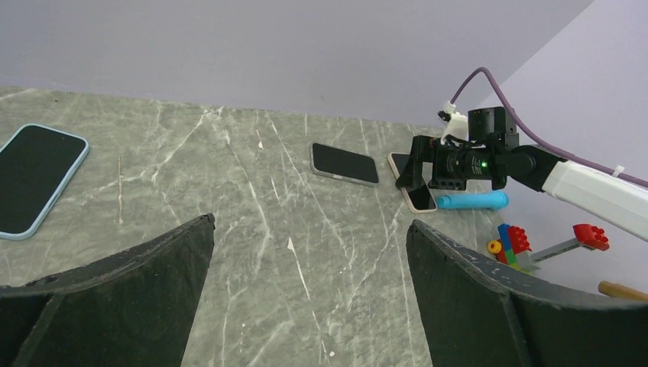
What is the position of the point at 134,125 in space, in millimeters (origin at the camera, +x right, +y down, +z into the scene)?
(-287, -91, 499)

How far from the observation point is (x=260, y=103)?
638mm

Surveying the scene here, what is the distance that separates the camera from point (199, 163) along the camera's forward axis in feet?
1.69

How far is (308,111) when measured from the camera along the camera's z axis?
2.307 feet

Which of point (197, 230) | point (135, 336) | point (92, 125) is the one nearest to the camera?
point (135, 336)

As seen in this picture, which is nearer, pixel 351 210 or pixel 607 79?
pixel 351 210

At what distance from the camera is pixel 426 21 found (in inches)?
23.41

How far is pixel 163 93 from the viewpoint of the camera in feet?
1.78

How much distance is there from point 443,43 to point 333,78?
0.23m

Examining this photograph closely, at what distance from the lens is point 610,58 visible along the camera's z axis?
2.195 feet

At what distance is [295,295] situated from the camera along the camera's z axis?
469mm

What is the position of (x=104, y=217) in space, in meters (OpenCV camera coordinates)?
(-0.273, 0.040, 0.408)

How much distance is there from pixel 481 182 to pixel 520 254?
0.851 feet

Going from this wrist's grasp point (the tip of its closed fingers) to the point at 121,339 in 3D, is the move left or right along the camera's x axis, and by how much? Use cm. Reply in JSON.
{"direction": "left", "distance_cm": 4.4}

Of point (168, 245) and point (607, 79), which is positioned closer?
point (168, 245)

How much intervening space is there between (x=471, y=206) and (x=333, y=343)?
0.49 m

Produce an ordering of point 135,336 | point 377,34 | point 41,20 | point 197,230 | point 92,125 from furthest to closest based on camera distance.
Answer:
point 377,34 → point 92,125 → point 41,20 → point 197,230 → point 135,336

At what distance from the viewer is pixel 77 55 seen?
445 millimetres

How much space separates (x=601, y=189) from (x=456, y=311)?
0.47 m

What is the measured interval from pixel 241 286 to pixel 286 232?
114 mm

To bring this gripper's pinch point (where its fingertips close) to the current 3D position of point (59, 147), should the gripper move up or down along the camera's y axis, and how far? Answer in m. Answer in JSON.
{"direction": "up", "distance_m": 0.066}

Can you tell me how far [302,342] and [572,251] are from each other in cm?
66.1

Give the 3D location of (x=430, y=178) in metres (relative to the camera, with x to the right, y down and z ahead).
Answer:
(0.226, -0.015, 0.694)

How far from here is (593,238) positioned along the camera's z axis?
1.829 feet

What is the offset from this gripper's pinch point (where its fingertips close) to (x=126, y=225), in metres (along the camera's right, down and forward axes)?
(-0.243, 0.033, 0.266)

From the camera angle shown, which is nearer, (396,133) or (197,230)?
(197,230)

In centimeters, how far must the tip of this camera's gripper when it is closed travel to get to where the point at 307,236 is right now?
38.9
